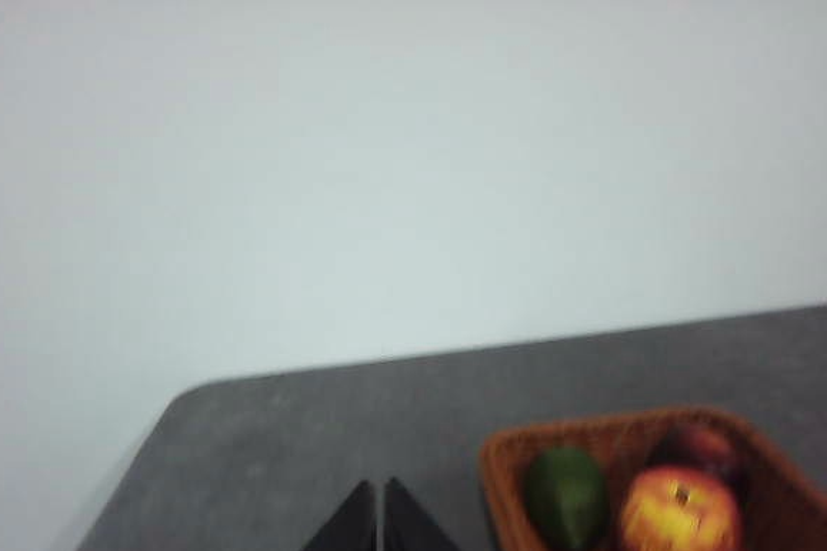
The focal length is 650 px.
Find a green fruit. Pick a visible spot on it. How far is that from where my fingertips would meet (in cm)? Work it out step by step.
Where the fingertips would meet: at (386, 499), depth ≈ 12.3 cm
Green fruit: at (569, 497), depth ≈ 42.5 cm
Ahead = object depth − fingertip depth = 42.5 − 12.3 = 30.2 cm
Right of the fingertips ≈ 12.2 cm
Down from the fingertips ≈ 7.1 cm
Total distance = √(ahead² + right² + down²) = √(30.2² + 12.2² + 7.1²) = 33.3 cm
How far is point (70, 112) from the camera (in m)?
0.653
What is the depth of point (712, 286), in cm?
76.8
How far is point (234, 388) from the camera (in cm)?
77.7
